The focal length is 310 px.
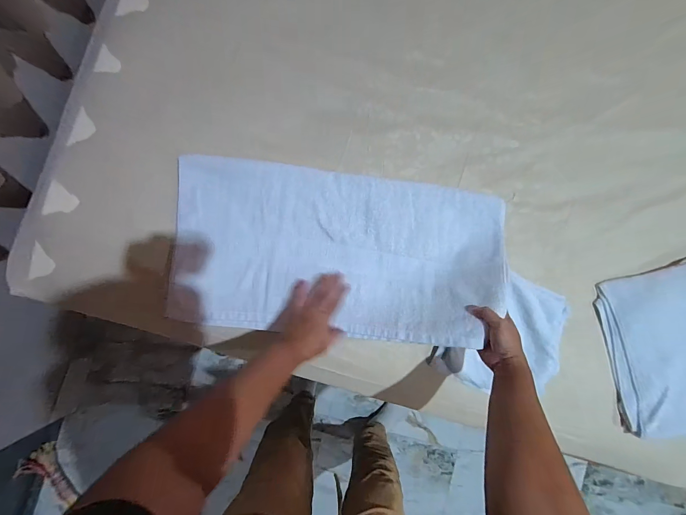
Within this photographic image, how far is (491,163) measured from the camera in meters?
0.67

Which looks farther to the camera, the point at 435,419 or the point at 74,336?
the point at 435,419

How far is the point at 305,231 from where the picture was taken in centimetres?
61.8

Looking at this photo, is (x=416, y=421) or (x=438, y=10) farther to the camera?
(x=416, y=421)

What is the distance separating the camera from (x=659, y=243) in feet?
2.14

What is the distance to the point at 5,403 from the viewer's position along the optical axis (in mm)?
830

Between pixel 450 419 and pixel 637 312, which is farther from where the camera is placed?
pixel 450 419

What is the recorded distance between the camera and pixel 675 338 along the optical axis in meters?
0.62

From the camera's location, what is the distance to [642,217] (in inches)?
25.47

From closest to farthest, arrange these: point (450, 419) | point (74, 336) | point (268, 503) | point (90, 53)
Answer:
point (268, 503), point (90, 53), point (74, 336), point (450, 419)

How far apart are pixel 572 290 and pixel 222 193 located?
29.96 inches

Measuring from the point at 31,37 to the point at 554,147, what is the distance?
3.423ft

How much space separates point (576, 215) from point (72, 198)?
3.332ft

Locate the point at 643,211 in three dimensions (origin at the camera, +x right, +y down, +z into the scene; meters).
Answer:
(0.622, -0.095, 0.645)

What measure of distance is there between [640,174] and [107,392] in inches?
64.87

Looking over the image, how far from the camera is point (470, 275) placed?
0.60 m

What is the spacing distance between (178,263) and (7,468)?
36.26 inches

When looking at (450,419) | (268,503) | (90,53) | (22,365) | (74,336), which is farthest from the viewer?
(450,419)

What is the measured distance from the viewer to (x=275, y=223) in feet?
2.01

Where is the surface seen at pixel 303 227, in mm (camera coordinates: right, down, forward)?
(-78, -59, 618)

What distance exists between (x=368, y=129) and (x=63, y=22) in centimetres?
65.0

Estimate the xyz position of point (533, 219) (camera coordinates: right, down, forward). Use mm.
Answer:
(417, -83, 683)

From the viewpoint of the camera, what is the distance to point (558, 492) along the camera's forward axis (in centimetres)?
34.1
